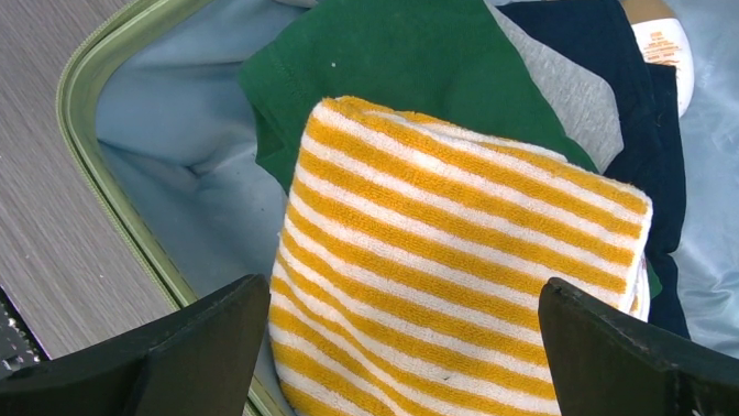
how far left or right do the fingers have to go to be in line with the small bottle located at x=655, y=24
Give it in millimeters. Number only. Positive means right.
193

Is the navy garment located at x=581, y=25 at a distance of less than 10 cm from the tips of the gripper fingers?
no

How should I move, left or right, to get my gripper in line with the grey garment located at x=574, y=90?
right

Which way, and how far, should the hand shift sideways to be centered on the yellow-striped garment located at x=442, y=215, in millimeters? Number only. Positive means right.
20

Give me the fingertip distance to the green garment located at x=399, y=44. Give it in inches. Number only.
6.8

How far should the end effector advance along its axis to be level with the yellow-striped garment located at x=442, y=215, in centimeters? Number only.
7.3

